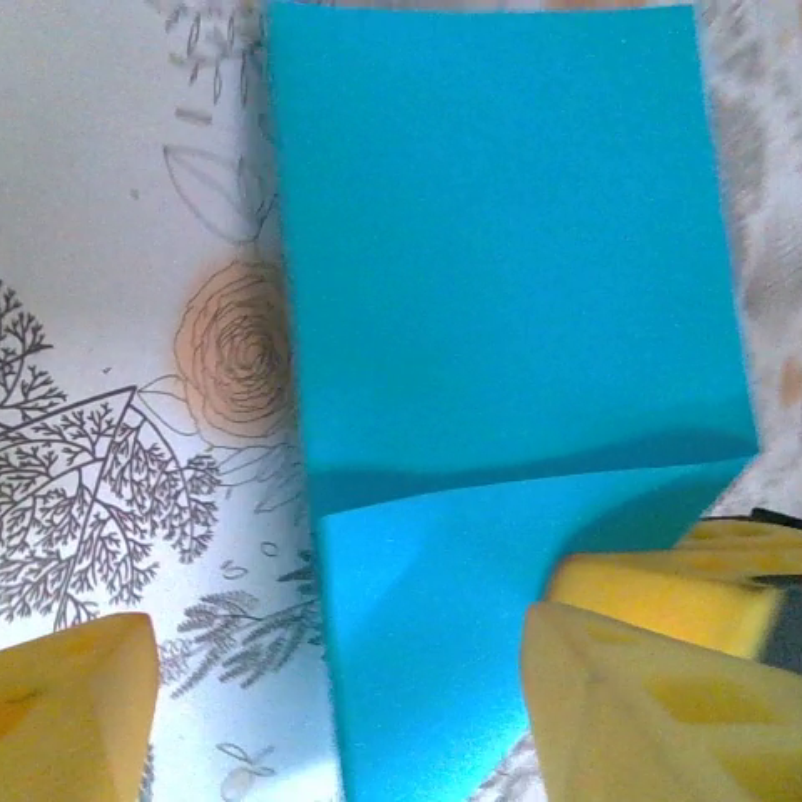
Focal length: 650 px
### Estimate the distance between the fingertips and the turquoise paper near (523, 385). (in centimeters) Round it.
7

